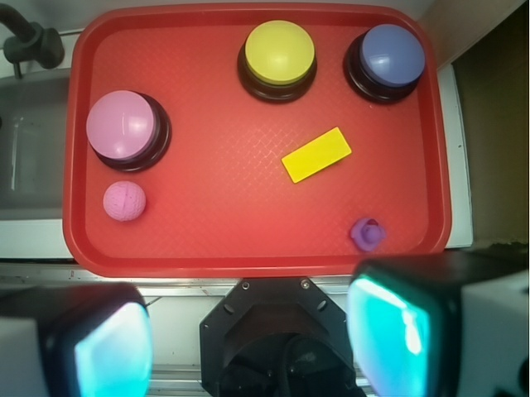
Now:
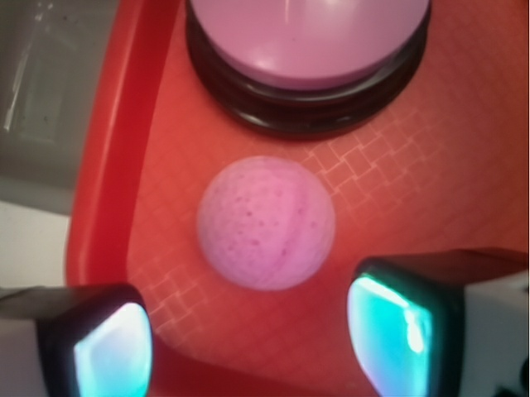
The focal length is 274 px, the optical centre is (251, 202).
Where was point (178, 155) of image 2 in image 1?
[97, 188]
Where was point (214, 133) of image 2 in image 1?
[108, 177]
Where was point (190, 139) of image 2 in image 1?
[100, 181]
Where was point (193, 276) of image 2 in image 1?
[112, 230]
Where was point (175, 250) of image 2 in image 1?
[104, 222]
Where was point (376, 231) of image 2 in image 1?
[171, 197]
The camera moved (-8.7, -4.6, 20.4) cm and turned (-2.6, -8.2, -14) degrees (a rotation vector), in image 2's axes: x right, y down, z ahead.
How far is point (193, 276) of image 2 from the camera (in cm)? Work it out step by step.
Same point in image 1: (112, 230)
Lens distortion: small
With the camera's turn undone = (112, 230) rotated by (2.6, 8.2, 14) degrees = (157, 189)
Shift in y = 189 - 276 = -87 px
Pixels from centre = 189 - 202 = -13 px
Depth = (focal length * move down - pixels from centre * move ahead) / shift = (274 * (-4.6) - (-13) * 20.4) / (-87) = (-1260.4 - (-265.2)) / (-87) = -995.2 / (-87) = 11.4 cm
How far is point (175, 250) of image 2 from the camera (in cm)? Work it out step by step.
Same point in image 1: (104, 222)
Lens distortion: small
With the camera's turn undone = (104, 222) rotated by (2.6, 8.2, 14) degrees = (152, 179)
Shift in y = 179 - 250 = -71 px
Pixels from centre = 179 - 202 = -23 px
Depth = (focal length * move down - pixels from centre * move ahead) / shift = (274 * (-4.6) - (-23) * 20.4) / (-71) = (-1260.4 - (-469.2)) / (-71) = -791.2 / (-71) = 11.1 cm
